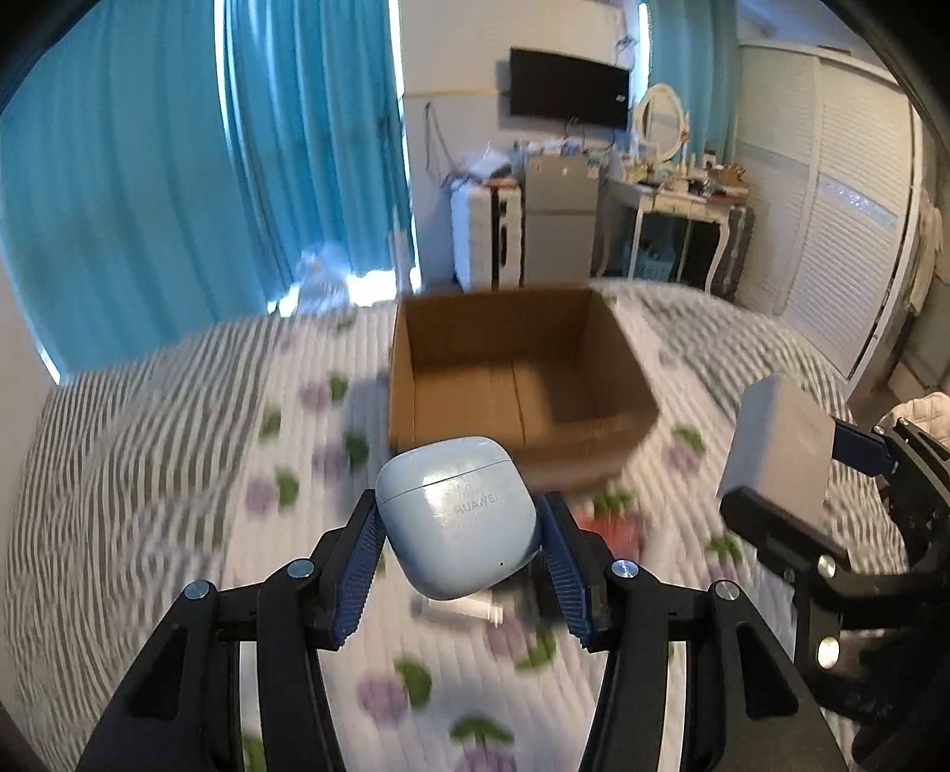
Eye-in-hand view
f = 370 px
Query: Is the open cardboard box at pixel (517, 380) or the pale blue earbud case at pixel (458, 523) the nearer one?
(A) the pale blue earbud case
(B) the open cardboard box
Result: (A)
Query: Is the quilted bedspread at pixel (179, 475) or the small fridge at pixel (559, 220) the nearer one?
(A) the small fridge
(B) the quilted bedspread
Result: (B)
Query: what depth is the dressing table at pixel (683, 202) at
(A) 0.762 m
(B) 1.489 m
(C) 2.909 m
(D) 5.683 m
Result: (B)
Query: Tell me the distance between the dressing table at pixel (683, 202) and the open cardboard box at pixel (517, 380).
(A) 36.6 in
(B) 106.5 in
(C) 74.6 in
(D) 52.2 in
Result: (C)
